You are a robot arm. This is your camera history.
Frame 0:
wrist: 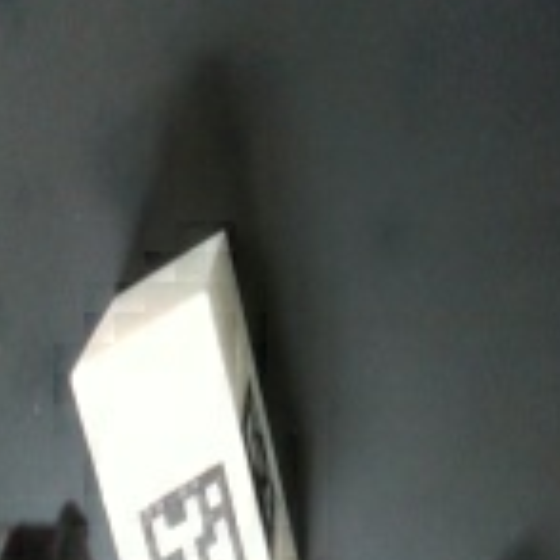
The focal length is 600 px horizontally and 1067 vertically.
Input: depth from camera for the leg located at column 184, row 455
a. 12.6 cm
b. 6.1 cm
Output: a. 12.6 cm
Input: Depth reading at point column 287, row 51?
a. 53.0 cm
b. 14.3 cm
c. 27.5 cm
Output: b. 14.3 cm
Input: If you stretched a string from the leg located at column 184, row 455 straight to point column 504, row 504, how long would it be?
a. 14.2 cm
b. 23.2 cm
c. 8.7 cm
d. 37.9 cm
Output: c. 8.7 cm
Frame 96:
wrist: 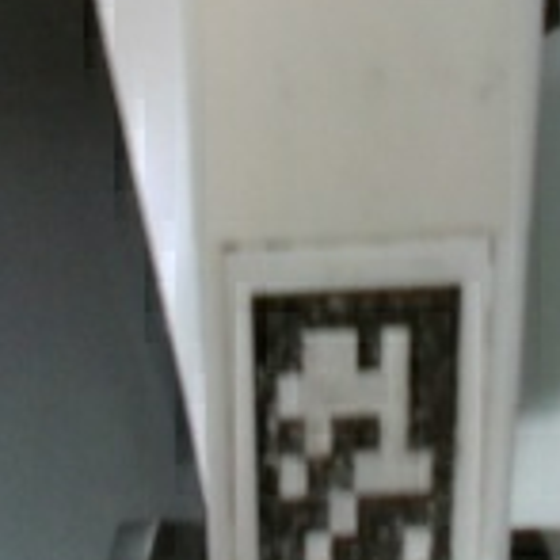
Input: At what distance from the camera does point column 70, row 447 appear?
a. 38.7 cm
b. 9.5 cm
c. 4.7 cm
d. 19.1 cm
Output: b. 9.5 cm
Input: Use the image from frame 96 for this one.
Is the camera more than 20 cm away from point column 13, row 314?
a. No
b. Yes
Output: a. No
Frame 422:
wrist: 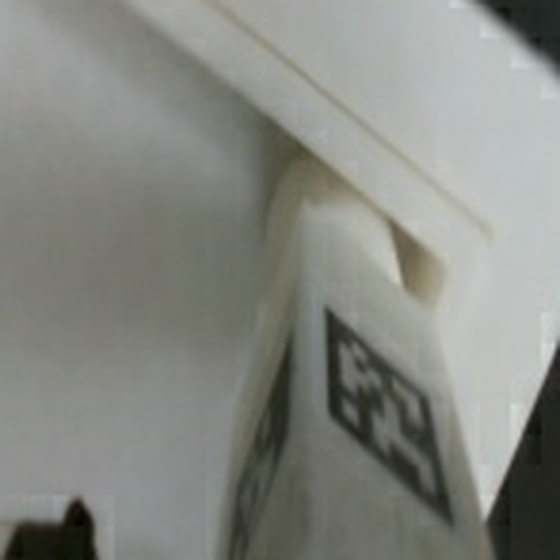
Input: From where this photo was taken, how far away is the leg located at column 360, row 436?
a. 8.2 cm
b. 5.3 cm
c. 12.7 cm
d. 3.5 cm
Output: a. 8.2 cm
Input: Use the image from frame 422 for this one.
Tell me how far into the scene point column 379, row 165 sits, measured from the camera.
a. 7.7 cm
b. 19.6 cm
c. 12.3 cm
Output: c. 12.3 cm
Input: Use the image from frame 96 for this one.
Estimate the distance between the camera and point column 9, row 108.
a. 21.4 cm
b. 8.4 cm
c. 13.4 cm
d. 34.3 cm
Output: b. 8.4 cm
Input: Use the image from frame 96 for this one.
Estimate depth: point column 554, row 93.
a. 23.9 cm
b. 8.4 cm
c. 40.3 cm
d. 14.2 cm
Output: b. 8.4 cm
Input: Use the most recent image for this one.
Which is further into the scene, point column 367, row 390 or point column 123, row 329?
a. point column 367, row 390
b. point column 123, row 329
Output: b. point column 123, row 329
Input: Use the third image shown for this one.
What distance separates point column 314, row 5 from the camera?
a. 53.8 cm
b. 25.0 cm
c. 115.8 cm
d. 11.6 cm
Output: d. 11.6 cm
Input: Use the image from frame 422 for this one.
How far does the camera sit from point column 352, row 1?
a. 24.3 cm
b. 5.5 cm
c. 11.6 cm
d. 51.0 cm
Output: c. 11.6 cm
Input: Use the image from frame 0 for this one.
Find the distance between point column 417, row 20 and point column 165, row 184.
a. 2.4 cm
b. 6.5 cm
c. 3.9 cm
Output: b. 6.5 cm
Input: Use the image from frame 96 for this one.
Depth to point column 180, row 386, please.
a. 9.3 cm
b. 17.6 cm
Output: a. 9.3 cm
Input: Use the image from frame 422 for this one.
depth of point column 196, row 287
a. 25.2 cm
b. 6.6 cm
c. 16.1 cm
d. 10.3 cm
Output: c. 16.1 cm
